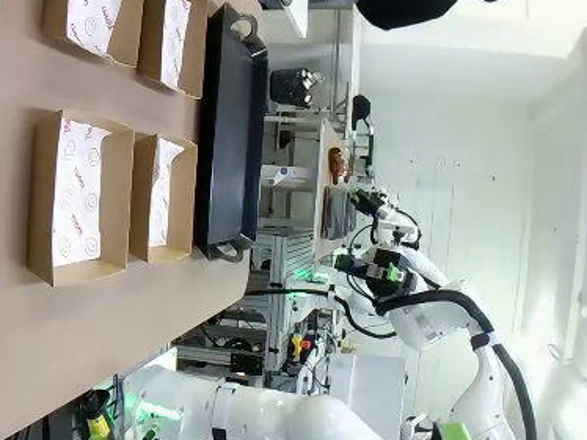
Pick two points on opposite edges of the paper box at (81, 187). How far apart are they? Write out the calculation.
Actual size ≈ 15.6 cm
Edge pixels: (75, 283), (86, 113)
Size in the image = √((86 − 75)² + (283 − 113)²) = 170 px
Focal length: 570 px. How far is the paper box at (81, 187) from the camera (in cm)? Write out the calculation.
Depth = focal length × actual size / size in the image = 570 × 15.6 / 170 = 52.3 cm
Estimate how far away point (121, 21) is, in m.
0.551
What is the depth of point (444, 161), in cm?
476.4
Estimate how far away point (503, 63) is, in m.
4.408
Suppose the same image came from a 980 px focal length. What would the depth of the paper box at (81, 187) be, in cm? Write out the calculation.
Depth = focal length × actual size / size in the image = 980 × 15.6 / 170 = 89.9 cm
